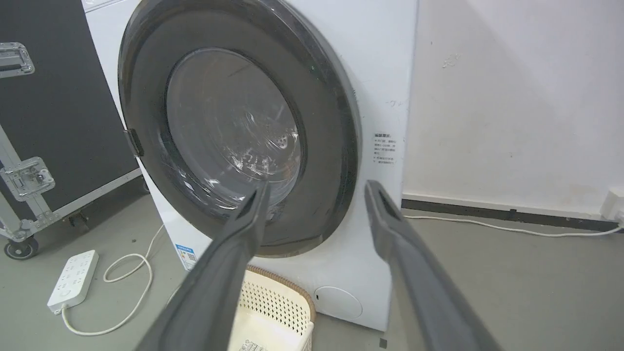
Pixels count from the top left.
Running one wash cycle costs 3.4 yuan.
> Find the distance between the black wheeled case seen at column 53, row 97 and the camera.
Approximately 0.836 m.
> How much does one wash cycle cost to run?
3.4 yuan
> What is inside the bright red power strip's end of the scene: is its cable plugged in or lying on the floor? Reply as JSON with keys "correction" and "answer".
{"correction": "The power strip is white, not bright red.", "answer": "Its cable is lying on the floor."}
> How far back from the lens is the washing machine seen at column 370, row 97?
I'd estimate 0.321 m.
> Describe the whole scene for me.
A white front-loading washing machine with a dark round door stands on a grey floor near a white wall, with a cream basket in front of it. To the left are a white power strip with a cable and part of a black case with metal fittings and a wheel. Two dark gripper fingers reach in from the bottom of the view.
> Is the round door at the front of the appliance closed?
Yes, it's closed.
